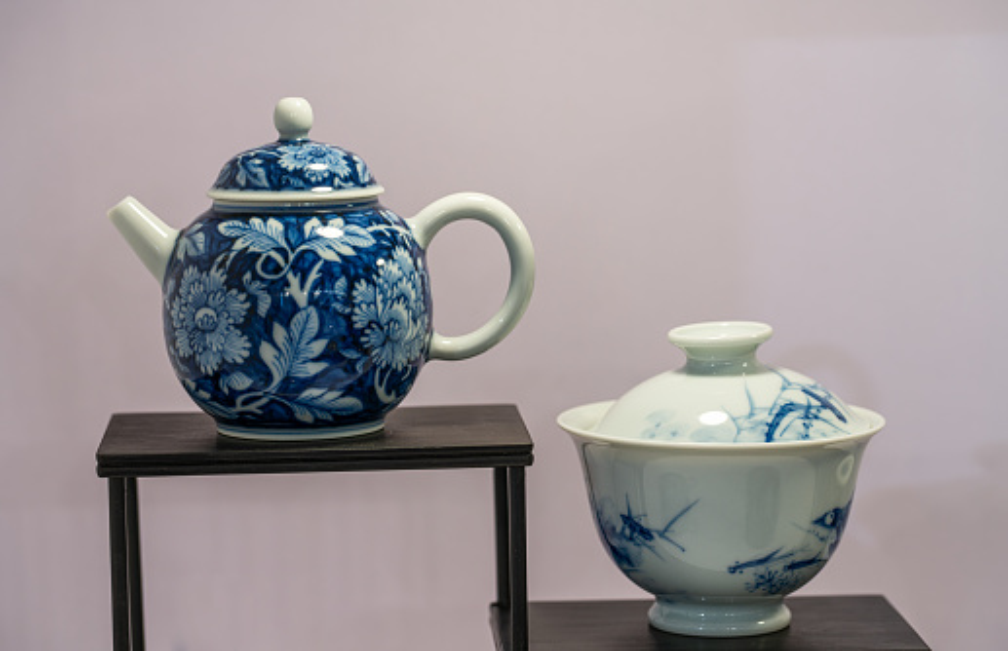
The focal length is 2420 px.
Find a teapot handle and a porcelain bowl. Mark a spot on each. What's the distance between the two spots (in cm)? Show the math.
Teapot handle: pixel (513, 254), depth: about 80.1 cm
Porcelain bowl: pixel (718, 519), depth: about 76.9 cm
Gap across the image: about 10.7 cm
Depth gap = 80.1 - 76.9 = 3.2 cm
Straight-line distance = sqrt(gap across the image^2 + depth gap^2) = sqrt(10.7^2 + 3.2^2) = 11.2 cm
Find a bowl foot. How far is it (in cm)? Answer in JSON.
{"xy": [720, 614], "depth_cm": 79.9}
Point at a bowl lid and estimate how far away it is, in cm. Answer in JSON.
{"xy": [730, 396], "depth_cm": 77.9}
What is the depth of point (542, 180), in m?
0.956
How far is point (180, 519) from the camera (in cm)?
96.4
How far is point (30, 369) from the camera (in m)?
0.952
